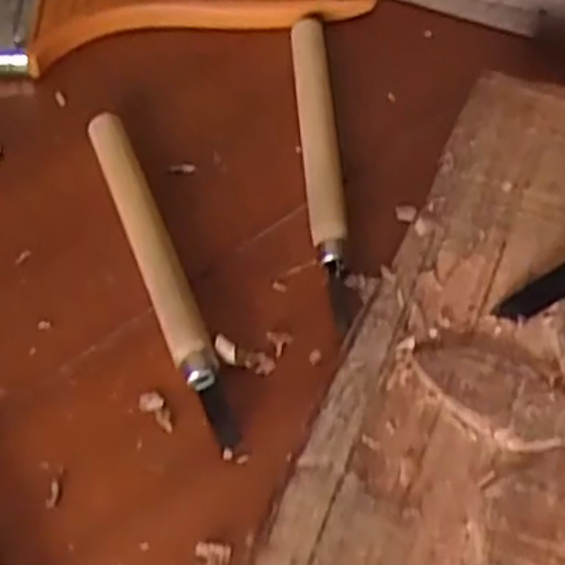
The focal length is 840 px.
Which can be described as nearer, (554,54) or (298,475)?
(298,475)

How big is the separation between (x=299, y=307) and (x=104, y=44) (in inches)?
5.43

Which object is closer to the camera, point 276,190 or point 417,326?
point 417,326

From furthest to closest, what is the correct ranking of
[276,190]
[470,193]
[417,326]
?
[276,190] → [470,193] → [417,326]

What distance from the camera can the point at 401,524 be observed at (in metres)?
0.174

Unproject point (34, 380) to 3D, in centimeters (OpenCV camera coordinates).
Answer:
(-7.1, 2.8, 23.9)

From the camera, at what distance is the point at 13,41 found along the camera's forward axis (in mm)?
305

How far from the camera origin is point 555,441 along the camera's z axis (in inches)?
7.25

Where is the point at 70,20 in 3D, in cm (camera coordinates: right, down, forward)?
(-7.9, -9.8, 31.0)

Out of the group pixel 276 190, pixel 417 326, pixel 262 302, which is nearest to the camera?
pixel 417 326

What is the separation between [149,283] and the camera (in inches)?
9.81

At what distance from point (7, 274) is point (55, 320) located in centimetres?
2.5

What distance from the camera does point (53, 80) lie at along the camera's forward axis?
0.307 meters

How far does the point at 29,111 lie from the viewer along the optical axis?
303mm

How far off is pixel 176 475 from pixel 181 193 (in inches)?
3.91

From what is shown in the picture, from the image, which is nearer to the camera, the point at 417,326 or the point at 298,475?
the point at 298,475

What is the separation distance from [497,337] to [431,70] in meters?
0.144

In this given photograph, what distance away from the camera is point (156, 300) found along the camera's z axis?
0.244 metres

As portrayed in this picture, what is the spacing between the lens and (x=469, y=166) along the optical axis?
22.9cm

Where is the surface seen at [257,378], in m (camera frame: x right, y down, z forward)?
(-0.007, 0.027, 0.238)

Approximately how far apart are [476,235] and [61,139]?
0.152m

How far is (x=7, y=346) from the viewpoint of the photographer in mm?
246

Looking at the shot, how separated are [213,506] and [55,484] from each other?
4.2cm
